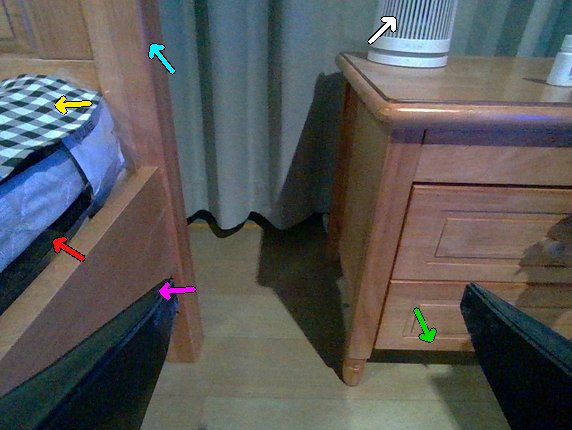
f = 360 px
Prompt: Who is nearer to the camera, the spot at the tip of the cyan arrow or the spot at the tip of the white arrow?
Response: spot at the tip of the cyan arrow

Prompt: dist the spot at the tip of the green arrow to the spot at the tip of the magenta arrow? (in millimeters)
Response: 601

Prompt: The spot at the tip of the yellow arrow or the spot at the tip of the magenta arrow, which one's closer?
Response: spot at the tip of the magenta arrow

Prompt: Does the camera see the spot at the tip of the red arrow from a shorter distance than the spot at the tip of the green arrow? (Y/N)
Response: Y

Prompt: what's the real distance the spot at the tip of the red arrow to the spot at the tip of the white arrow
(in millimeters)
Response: 552

